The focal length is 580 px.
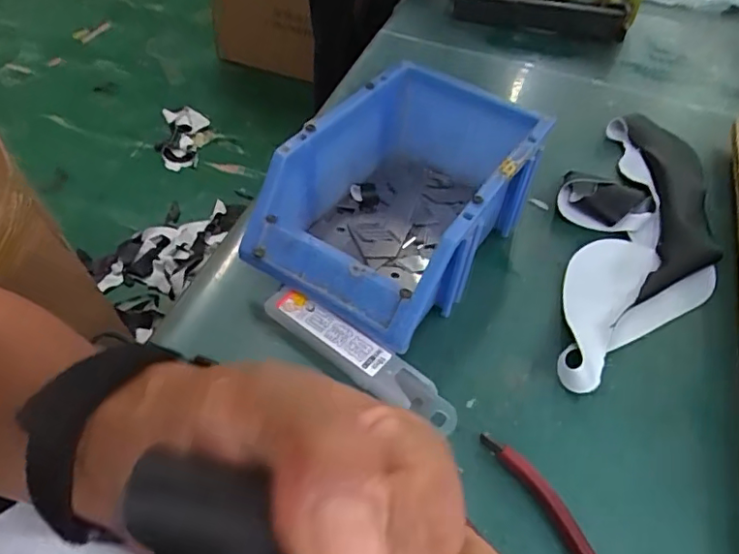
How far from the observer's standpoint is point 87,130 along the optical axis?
161.4cm

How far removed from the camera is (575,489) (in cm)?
29.4

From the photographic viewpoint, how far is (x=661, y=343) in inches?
14.08

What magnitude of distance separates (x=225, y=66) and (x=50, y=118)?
0.518m

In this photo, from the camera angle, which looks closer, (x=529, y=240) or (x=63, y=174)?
(x=529, y=240)

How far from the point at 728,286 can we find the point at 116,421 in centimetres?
38.0

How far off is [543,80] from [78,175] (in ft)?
4.564

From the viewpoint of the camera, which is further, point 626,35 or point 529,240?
point 626,35

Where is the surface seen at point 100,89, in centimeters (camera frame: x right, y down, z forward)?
(-82.3, -57.3, 177.3)

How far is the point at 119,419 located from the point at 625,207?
0.366m

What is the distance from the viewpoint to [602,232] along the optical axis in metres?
0.413

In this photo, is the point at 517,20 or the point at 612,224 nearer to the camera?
the point at 612,224

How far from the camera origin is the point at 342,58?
0.982 m

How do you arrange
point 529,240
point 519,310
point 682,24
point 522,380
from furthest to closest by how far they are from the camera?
point 682,24
point 529,240
point 519,310
point 522,380

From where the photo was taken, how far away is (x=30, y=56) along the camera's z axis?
1.950m

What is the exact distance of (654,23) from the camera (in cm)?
63.6

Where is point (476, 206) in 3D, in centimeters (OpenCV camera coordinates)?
(5.8, -3.8, 31.7)

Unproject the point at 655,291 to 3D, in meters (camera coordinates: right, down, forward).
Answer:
(0.187, 0.009, 0.380)

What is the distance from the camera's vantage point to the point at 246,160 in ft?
5.110

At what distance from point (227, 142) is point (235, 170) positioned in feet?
0.431

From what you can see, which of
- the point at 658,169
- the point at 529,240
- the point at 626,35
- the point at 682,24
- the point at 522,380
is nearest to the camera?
the point at 522,380

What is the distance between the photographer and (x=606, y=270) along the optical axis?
1.274ft

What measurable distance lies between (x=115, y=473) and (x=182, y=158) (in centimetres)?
148.7
